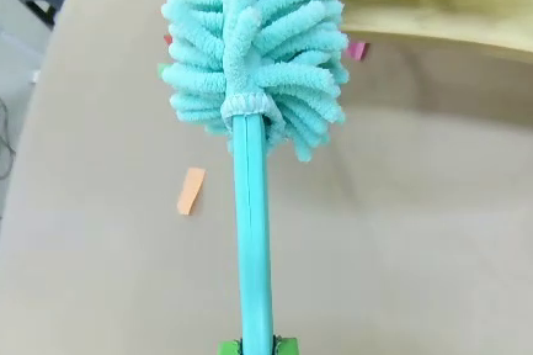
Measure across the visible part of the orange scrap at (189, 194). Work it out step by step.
Physical size: about 5.0 cm
Edge pixels: (183, 215), (198, 168)
Size in pixels = sqrt((198 - 183)^2 + (215 - 168)^2) = 49 px
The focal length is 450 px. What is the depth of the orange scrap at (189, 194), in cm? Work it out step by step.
Depth = focal length * physical size / size in pixels = 450 * 5.0 / 49 = 45.9 cm
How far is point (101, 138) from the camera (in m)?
0.506
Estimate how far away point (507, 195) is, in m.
0.338
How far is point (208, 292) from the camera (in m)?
0.434
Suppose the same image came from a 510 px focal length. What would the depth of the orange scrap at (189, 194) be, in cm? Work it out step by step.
Depth = focal length * physical size / size in pixels = 510 * 5.0 / 49 = 52.0 cm
